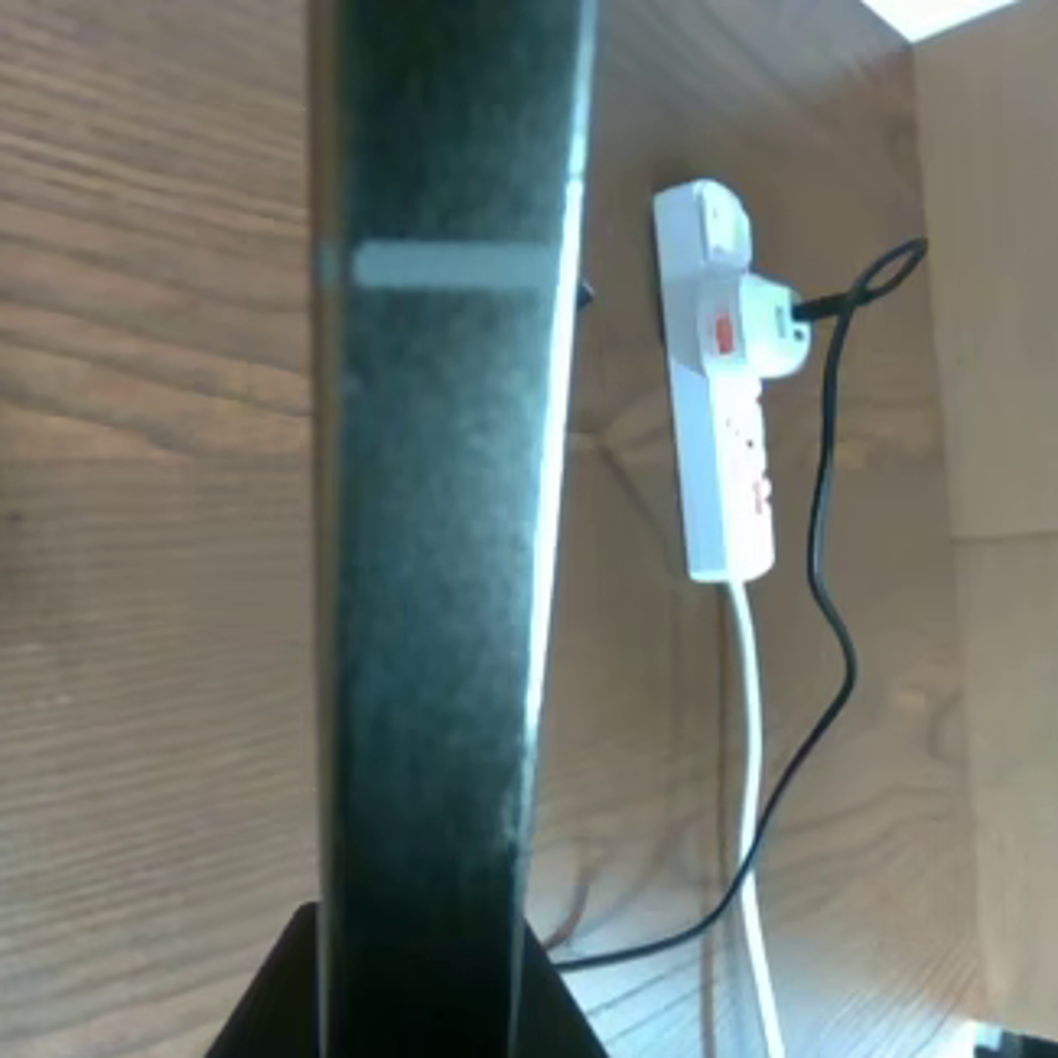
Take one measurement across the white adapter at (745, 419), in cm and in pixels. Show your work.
Real size ≈ 20.0 cm
Opposite edges: (723, 188), (760, 573)
Size in pixels = √((760 − 723)² + (573 − 188)²) = 387 px
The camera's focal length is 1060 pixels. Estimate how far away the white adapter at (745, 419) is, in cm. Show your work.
Distance from the camera = focal length × real size ÷ size in pixels = 1060 × 20.0 ÷ 387 = 54.8 cm
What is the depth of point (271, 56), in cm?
36.3
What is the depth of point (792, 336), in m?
0.52
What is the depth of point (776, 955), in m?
0.61
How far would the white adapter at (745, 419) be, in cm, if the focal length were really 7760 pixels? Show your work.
Distance from the camera = focal length × real size ÷ size in pixels = 7760 × 20.0 ÷ 387 = 401.0 cm
